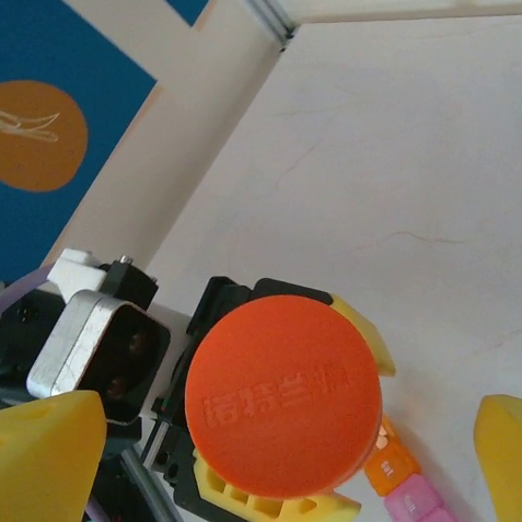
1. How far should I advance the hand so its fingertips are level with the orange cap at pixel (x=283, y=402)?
0.008 m.
